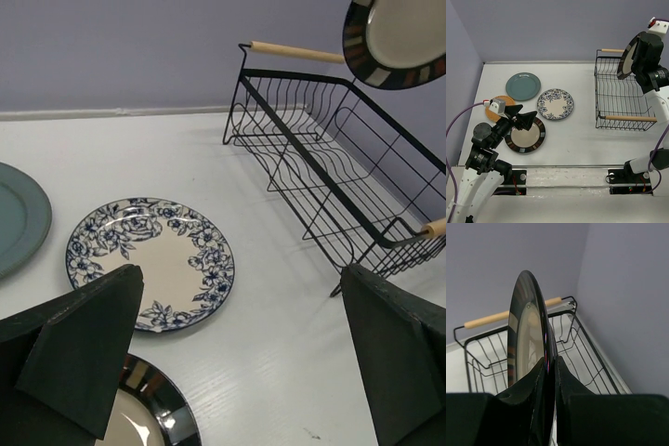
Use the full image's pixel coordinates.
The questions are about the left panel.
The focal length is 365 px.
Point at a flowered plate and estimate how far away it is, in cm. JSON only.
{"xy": [152, 263], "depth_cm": 48.7}
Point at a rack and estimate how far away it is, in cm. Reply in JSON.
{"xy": [355, 186], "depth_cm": 82.2}
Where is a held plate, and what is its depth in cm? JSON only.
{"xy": [420, 38], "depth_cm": 45.2}
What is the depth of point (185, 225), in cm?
54.8
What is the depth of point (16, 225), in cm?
45.0
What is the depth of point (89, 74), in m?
0.641
